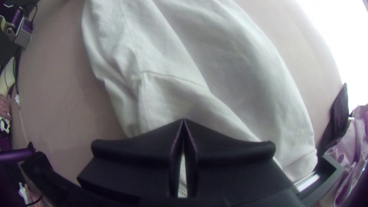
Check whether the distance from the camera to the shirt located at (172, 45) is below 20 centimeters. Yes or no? yes
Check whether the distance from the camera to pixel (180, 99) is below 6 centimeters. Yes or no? no
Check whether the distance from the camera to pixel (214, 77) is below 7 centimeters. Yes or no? no
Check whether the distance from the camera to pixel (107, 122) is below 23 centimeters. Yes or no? yes
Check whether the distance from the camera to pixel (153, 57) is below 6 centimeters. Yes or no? no
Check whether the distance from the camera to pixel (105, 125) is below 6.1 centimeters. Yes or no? no
